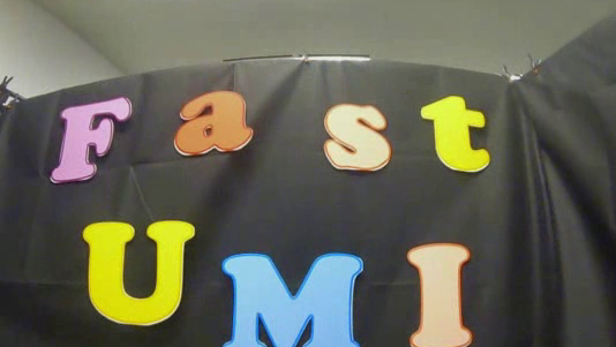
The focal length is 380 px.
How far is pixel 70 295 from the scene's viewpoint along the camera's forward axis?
822 millimetres

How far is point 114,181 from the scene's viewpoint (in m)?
0.98

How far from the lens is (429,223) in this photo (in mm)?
966

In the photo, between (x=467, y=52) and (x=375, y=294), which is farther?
(x=467, y=52)

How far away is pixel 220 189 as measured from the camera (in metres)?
0.98

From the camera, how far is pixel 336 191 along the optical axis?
0.99 meters

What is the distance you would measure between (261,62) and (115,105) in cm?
49.3

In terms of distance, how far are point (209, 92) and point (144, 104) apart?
8.29 inches

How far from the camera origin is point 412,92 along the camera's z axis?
1.18m

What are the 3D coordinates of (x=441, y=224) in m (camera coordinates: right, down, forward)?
(0.366, 0.135, 0.966)

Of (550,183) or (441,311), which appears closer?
(441,311)

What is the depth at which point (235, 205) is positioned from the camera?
95.9 cm

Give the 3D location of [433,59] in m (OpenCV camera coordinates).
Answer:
(1.031, -1.119, 2.814)

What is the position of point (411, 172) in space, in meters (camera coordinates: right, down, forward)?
(0.292, -0.016, 1.036)

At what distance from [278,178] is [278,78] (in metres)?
0.40

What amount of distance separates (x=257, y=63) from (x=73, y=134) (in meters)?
0.65

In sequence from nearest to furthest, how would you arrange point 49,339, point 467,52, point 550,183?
1. point 49,339
2. point 550,183
3. point 467,52

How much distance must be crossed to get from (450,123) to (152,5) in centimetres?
241.1

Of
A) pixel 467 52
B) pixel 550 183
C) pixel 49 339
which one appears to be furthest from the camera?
pixel 467 52

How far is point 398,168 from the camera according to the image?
103.8 centimetres

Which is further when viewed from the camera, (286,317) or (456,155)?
(456,155)

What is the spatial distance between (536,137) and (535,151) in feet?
0.20

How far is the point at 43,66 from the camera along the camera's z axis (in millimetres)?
2256
